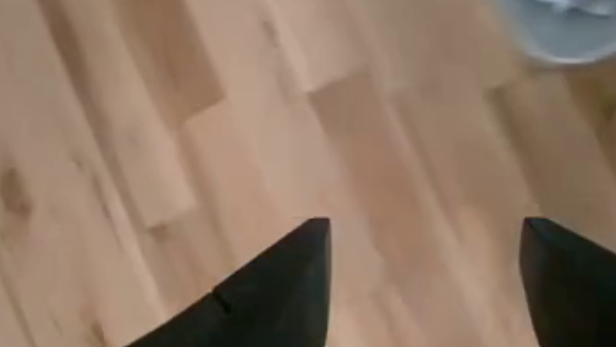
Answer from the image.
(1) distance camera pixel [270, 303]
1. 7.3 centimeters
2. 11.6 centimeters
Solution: 1
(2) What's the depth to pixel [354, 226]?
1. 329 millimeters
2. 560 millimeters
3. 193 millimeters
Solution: 1
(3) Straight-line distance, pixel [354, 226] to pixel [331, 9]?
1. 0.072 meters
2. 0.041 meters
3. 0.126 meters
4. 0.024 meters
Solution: 3
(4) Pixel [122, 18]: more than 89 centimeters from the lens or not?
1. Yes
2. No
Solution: 2
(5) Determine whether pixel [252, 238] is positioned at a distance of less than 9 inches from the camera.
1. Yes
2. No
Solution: 2
